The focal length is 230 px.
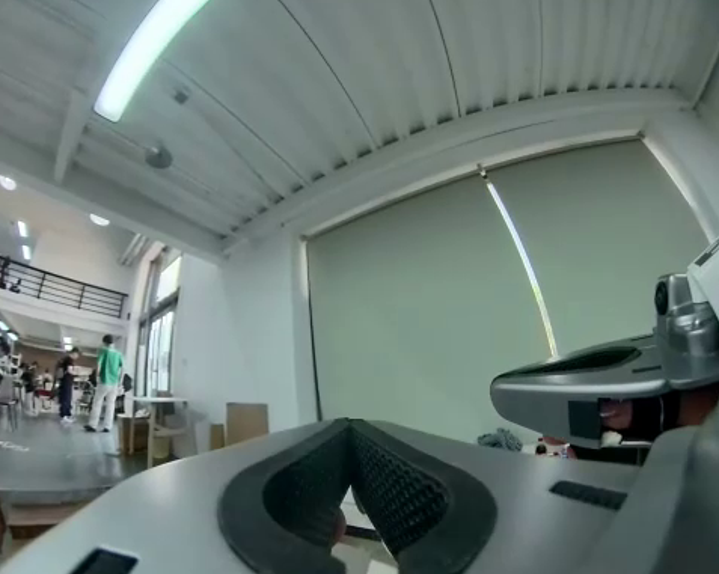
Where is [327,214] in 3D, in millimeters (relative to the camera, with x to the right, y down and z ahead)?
(-294, -688, 2108)

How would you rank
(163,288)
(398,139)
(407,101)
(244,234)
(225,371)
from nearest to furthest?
(407,101)
(398,139)
(225,371)
(244,234)
(163,288)

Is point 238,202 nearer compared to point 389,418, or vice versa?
point 389,418

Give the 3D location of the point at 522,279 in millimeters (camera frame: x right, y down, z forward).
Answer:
(1070, -66, 1342)

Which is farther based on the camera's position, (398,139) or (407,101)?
(398,139)

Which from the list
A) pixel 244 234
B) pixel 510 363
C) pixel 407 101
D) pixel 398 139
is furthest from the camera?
pixel 244 234

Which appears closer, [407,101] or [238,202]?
[407,101]

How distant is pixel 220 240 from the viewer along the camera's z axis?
8.380 feet

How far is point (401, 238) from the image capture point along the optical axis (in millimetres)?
1839

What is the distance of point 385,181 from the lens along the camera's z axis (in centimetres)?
188.9

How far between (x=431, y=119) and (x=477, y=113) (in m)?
0.38

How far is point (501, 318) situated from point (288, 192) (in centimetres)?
213.5

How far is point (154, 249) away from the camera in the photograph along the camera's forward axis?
4.78 meters

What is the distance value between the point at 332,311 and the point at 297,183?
4.163 feet

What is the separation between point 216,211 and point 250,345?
148.6 centimetres

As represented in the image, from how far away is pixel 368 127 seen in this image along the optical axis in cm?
163.1

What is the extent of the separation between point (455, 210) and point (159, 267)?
21.579 feet

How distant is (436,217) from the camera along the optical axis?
1.75 m

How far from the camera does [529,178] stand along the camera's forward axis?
1.49 m

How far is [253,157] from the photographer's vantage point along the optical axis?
169.5 centimetres

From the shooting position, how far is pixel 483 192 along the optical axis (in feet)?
5.33

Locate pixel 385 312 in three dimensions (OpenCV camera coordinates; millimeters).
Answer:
(196, 195, 1727)

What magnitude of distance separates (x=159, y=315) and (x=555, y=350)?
6.34 meters
